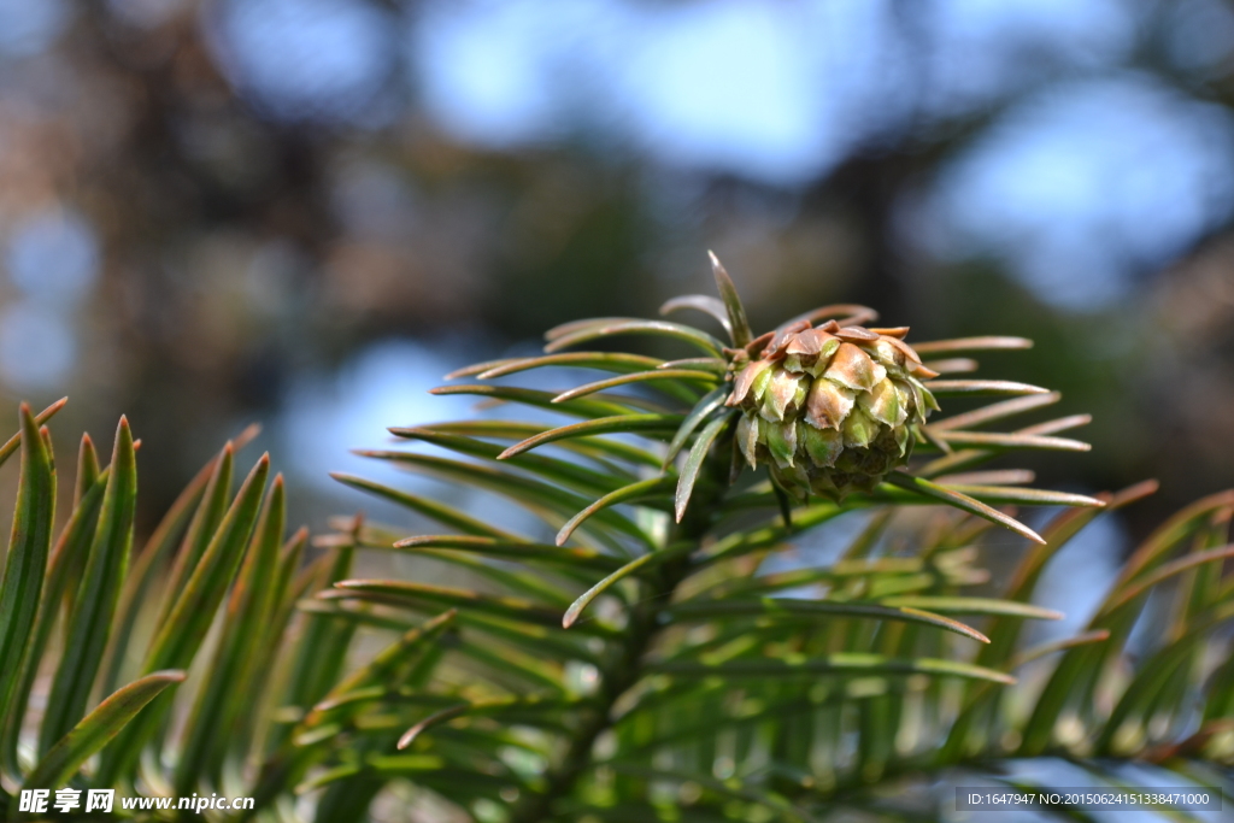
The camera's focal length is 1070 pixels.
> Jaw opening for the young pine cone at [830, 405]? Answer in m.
0.020
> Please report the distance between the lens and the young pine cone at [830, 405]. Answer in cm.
10.4
